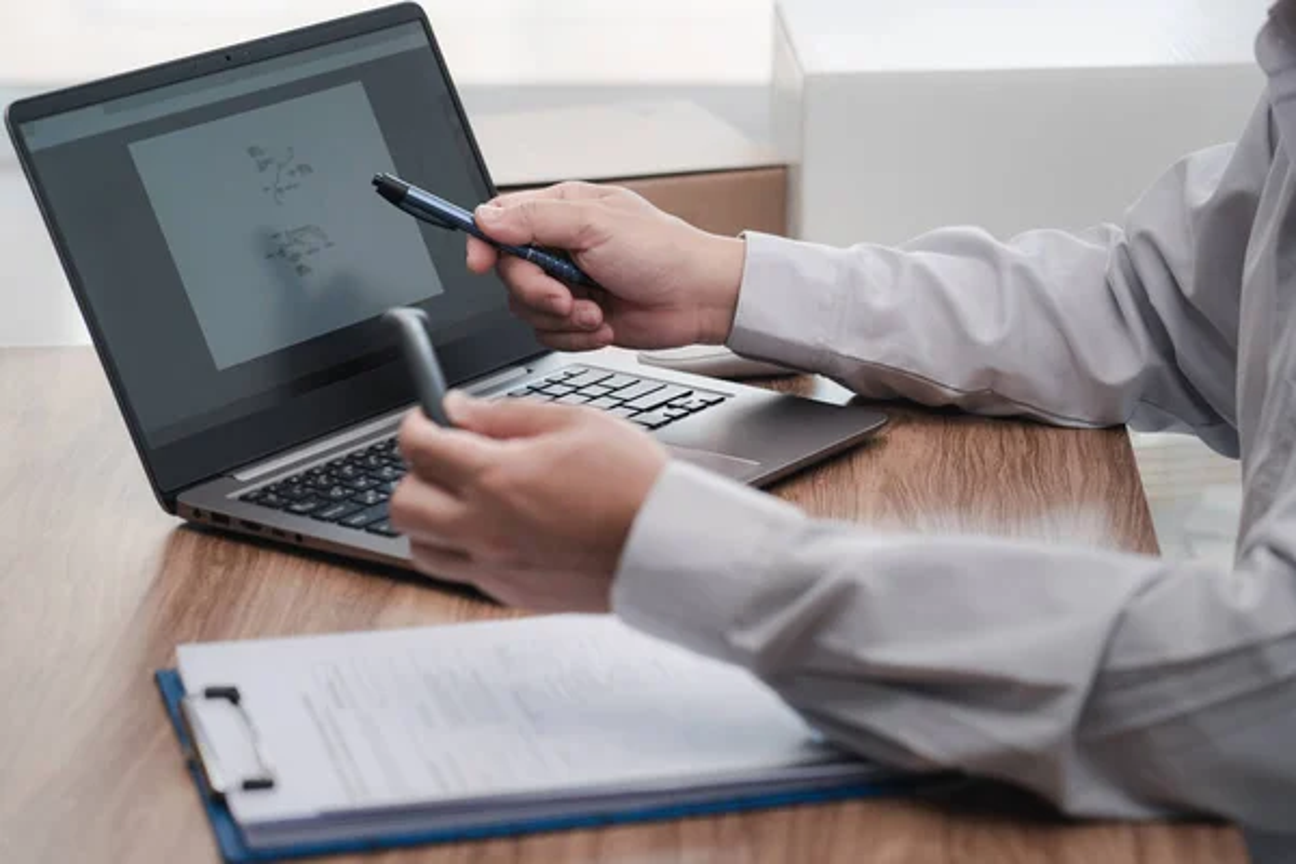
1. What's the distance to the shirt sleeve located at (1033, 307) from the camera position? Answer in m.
1.47 metres
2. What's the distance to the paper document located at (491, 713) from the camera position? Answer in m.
1.10 metres
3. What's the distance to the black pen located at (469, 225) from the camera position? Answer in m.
1.39 metres
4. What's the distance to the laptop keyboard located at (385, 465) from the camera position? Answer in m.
1.33 metres
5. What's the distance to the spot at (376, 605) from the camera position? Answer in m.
1.21 metres
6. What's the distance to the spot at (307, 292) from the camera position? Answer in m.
1.38 metres
